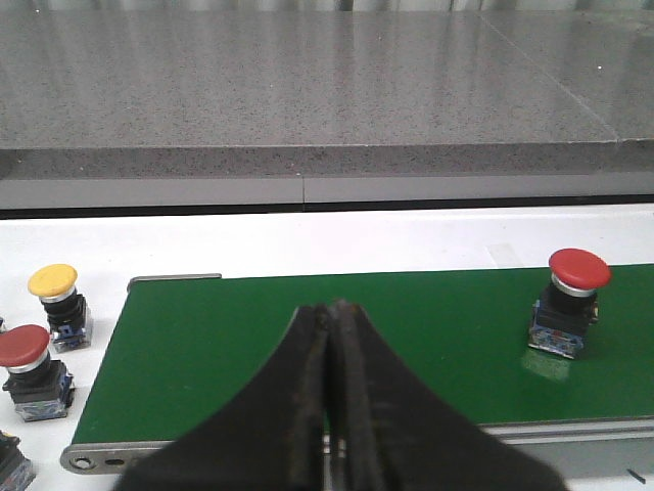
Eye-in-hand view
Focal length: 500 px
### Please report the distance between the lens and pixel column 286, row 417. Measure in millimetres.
68 mm

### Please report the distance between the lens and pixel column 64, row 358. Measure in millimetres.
448 mm

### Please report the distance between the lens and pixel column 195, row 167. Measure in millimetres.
589 mm

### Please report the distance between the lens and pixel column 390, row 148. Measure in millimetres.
586 mm

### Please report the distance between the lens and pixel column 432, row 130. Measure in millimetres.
616 mm

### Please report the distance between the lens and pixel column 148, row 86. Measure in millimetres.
717 mm

